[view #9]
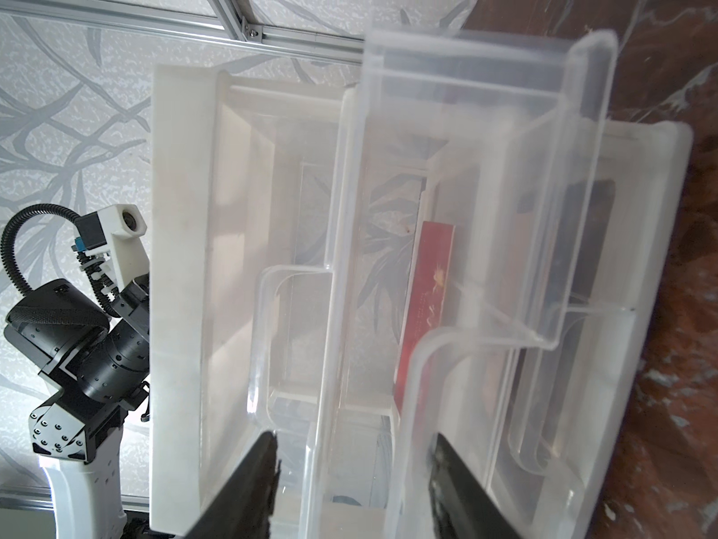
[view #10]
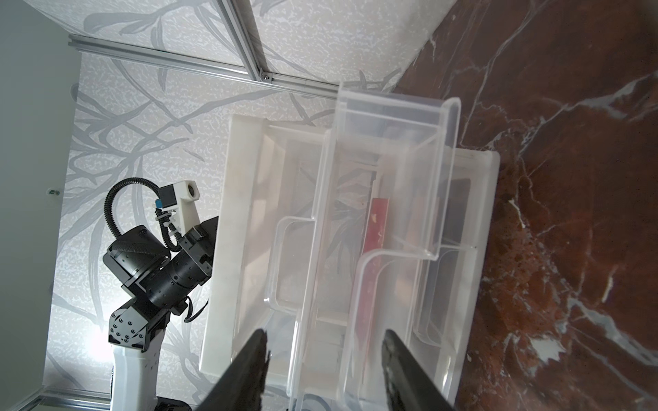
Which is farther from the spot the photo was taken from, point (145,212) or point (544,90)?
Looks like point (145,212).
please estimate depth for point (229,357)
Point (229,357) sits about 188 millimetres away.
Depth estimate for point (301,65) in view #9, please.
Depth: 622 millimetres.
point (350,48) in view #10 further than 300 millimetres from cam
Yes
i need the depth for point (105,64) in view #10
Roughly 713 millimetres from the viewpoint.
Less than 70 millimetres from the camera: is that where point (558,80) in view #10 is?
No
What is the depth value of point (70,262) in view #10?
It's about 728 millimetres away.
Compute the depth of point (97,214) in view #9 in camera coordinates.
Somewhere near 280 millimetres.
